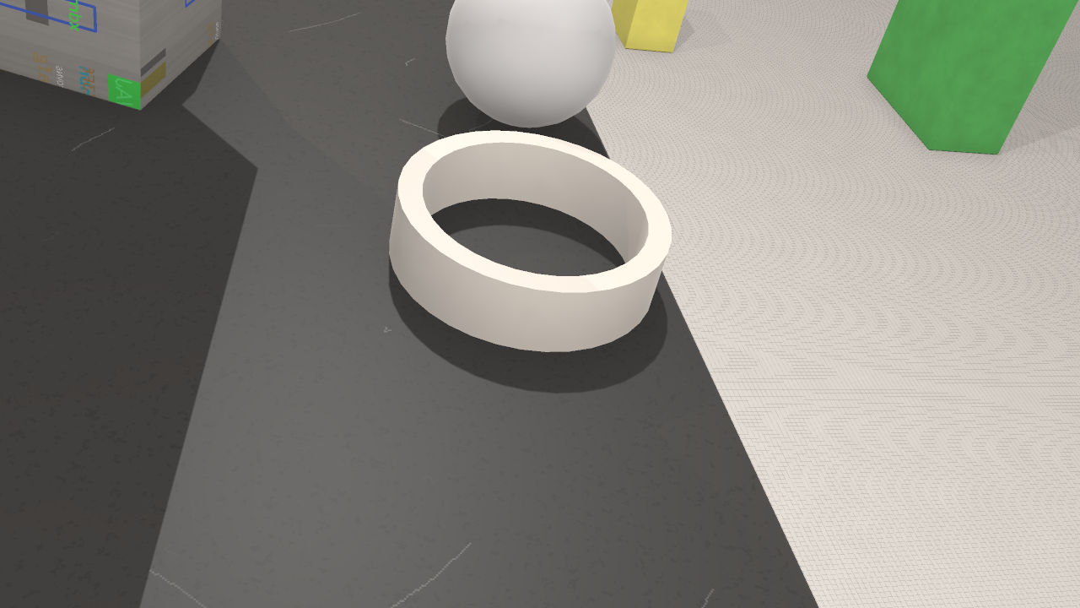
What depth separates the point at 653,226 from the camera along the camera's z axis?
0.382 meters

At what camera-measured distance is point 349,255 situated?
1.234ft

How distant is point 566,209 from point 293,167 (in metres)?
0.099

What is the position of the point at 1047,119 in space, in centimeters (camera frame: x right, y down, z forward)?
(127.2, -46.2, 287.4)

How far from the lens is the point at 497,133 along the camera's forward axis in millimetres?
409

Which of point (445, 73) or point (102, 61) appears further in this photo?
point (445, 73)

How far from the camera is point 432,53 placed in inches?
19.63

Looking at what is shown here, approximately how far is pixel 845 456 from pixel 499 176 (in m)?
1.429

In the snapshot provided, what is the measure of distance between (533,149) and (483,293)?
0.083 m

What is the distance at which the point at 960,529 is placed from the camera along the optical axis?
65.31 inches

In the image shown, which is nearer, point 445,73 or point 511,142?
point 511,142

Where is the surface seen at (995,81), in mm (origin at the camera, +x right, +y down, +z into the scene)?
(997, -487, 2511)

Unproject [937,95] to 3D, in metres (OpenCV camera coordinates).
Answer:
(0.891, -0.468, 2.569)

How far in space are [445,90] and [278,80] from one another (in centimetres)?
6.8

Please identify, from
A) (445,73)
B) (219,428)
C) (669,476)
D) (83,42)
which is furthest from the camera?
(445,73)

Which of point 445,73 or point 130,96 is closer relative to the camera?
point 130,96

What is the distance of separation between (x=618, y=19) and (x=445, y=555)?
2560mm

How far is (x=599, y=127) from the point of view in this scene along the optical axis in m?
2.373

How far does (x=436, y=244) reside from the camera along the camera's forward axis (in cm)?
35.0

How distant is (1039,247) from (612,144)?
0.902 m

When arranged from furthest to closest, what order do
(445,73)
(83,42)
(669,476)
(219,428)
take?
(445,73)
(83,42)
(669,476)
(219,428)

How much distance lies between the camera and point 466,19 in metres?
0.427

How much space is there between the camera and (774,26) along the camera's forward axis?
2983mm
